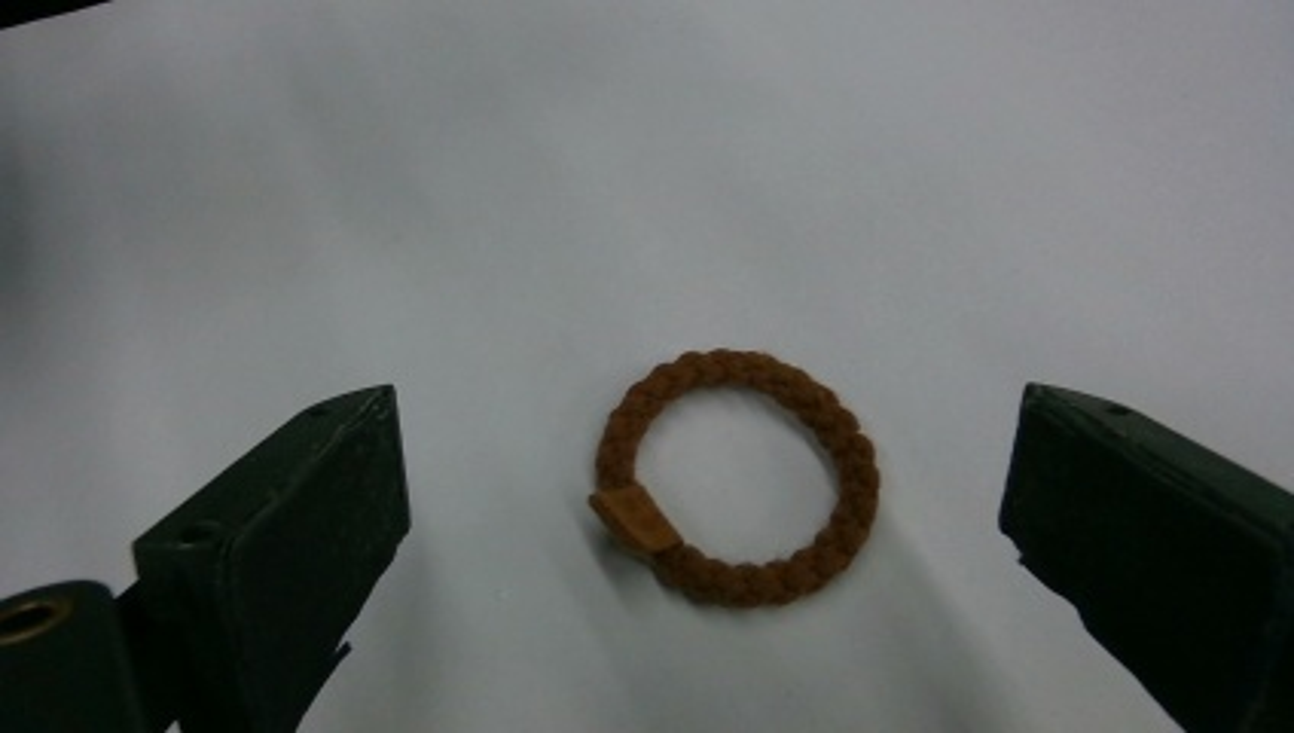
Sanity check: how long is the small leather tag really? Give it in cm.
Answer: 1.4 cm
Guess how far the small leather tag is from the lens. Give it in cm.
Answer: 12.2 cm
